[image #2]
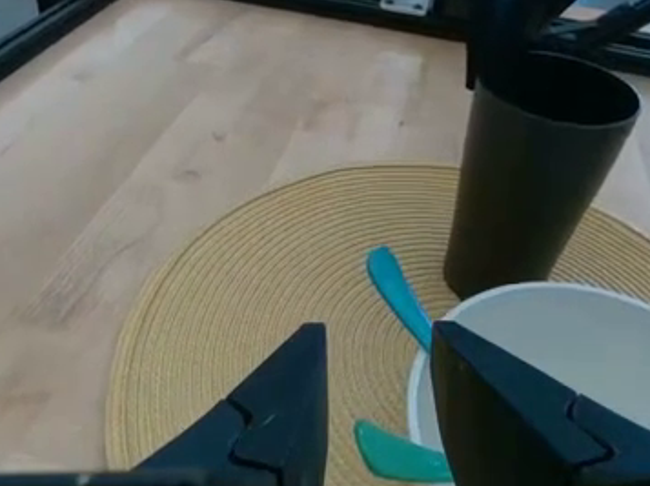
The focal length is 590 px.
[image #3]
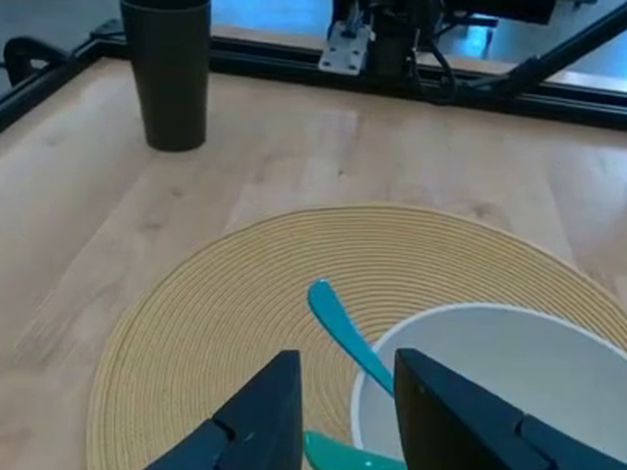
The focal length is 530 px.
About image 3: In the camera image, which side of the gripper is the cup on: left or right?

left

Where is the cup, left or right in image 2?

right

